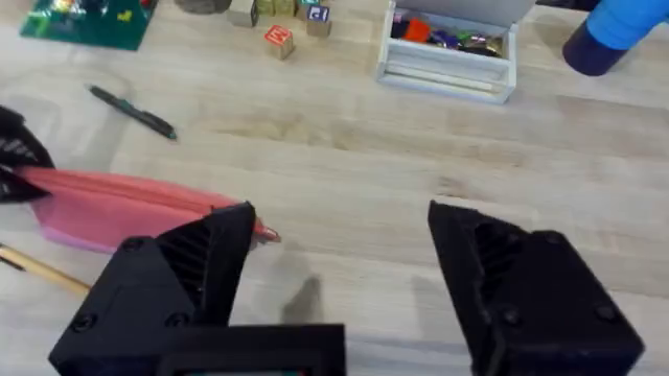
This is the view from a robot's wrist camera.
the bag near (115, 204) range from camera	36 cm
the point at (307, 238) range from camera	44 cm
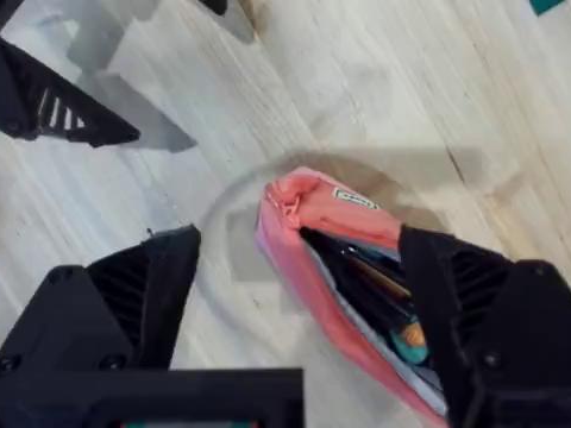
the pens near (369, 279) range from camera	35 cm
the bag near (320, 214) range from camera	29 cm
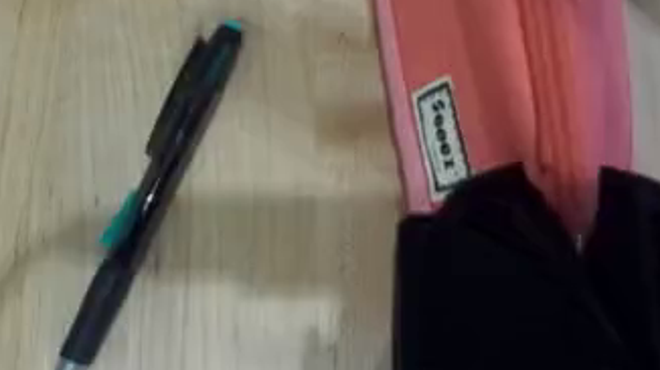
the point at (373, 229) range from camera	27 cm
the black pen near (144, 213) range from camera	27 cm
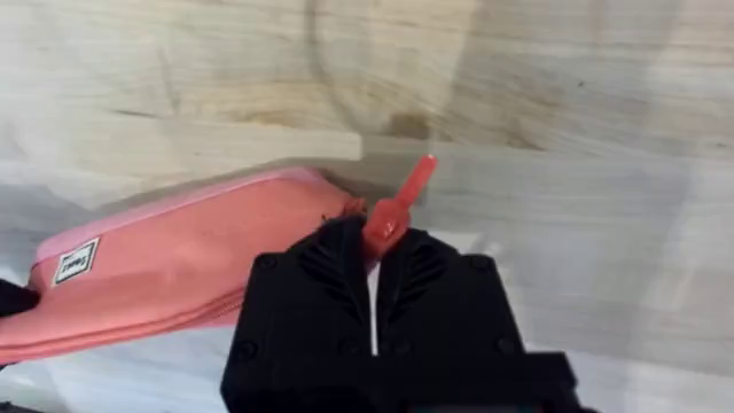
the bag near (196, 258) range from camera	23 cm
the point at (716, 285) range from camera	23 cm
